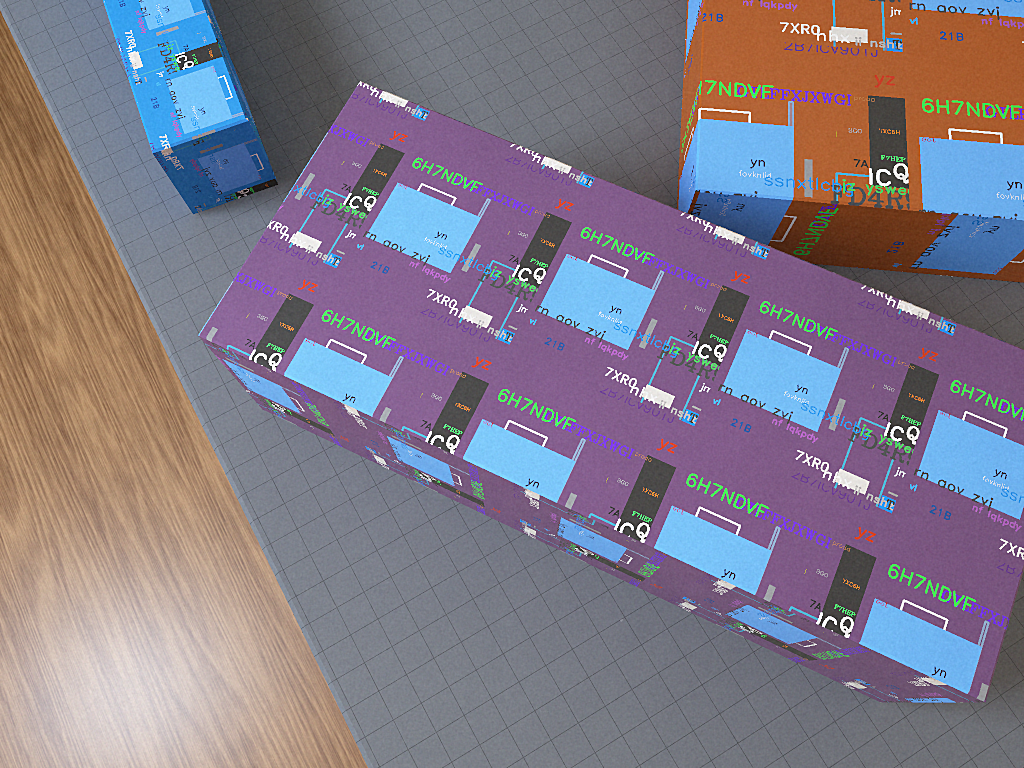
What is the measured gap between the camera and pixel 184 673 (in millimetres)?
995

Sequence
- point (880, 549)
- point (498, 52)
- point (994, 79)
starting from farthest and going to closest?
point (498, 52), point (994, 79), point (880, 549)

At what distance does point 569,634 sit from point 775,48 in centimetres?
23.7

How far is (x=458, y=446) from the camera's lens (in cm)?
27.2

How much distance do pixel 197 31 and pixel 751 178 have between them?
8.83 inches

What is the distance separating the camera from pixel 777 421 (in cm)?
27.4

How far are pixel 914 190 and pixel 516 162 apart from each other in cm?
14.9

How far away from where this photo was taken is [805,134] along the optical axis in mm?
341

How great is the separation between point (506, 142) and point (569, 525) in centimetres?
13.0

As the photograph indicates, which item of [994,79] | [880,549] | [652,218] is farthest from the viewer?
[994,79]

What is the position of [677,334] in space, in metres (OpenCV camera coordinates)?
(0.052, -0.015, 0.284)

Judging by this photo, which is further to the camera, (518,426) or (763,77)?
(763,77)

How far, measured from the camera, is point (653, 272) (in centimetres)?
29.1

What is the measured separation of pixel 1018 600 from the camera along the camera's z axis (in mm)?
332

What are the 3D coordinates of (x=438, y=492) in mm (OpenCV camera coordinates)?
(-28, 41, 345)

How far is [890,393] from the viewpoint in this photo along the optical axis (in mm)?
277

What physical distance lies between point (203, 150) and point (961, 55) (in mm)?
297

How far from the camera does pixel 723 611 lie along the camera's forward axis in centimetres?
30.1

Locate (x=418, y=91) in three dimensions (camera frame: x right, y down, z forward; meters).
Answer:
(-0.042, -0.131, 0.407)

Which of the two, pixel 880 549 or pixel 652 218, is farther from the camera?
pixel 652 218

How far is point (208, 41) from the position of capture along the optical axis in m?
0.360

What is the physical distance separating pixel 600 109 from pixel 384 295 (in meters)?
0.168
